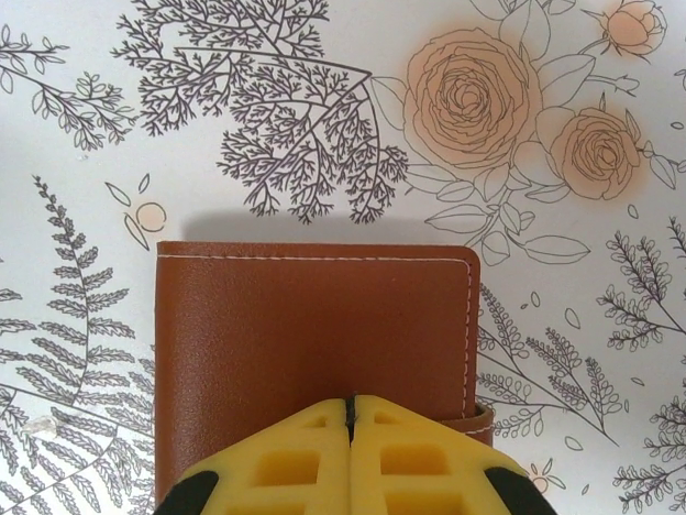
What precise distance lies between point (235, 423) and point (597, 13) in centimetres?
14.9

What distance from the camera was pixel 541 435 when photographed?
123 millimetres

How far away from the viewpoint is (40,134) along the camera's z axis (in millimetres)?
103

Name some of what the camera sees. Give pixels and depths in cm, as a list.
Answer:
- card holder [309, 336]: 9.6 cm

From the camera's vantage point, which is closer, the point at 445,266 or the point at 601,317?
the point at 445,266

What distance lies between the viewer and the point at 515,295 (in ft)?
0.397

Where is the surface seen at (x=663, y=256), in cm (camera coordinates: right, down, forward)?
(9.7, 0.0, 12.8)

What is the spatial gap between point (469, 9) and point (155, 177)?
0.316ft

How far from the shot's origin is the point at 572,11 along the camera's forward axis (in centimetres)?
12.2

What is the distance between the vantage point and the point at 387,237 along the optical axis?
0.380ft

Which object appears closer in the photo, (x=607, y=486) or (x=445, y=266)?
(x=445, y=266)

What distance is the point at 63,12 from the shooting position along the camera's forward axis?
0.339 ft

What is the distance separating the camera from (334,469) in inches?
2.52

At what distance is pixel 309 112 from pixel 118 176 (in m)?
0.051

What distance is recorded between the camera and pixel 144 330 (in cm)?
10.7

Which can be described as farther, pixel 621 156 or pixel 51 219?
pixel 621 156

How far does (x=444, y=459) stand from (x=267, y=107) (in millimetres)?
90

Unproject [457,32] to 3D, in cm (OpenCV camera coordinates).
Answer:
(3.2, -6.2, 11.7)
